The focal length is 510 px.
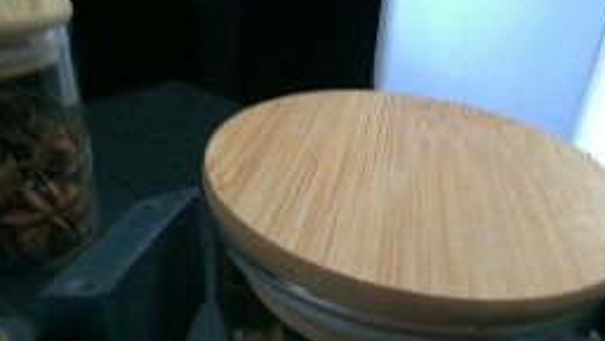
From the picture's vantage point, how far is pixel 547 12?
1.494 meters

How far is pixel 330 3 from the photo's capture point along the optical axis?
1.501 m

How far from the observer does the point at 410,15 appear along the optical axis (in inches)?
67.76

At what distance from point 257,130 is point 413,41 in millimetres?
1772

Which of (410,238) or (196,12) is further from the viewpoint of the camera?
(196,12)

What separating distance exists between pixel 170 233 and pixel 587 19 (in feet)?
5.462

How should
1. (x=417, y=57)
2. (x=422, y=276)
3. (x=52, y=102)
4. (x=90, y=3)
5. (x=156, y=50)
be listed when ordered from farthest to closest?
(x=417, y=57)
(x=156, y=50)
(x=90, y=3)
(x=52, y=102)
(x=422, y=276)

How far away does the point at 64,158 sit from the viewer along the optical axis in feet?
0.598

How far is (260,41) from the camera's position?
152.3 cm

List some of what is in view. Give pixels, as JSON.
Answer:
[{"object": "lid", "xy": [424, 196]}]

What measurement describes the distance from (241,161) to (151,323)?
0.030 metres

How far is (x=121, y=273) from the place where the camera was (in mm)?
70

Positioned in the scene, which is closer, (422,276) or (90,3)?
(422,276)

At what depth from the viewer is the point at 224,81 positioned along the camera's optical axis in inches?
61.94

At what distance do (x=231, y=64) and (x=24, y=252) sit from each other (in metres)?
1.423

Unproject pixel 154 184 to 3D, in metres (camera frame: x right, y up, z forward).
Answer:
(-0.067, -0.007, 0.240)

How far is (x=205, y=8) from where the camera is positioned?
147.2 centimetres

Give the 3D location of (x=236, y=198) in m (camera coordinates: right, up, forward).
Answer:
(-0.008, -0.003, 0.062)
